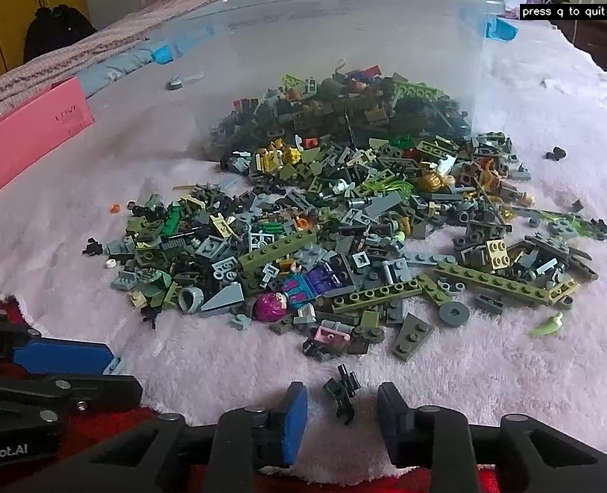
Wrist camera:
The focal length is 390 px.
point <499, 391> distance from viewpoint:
150 mm
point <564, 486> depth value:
48 mm
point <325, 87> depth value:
303 mm
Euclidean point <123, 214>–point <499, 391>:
311 mm
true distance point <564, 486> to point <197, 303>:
196 mm
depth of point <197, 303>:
213 mm
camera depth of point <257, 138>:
345 mm
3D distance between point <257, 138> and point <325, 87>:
78 mm
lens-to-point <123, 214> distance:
319 mm
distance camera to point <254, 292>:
216 mm
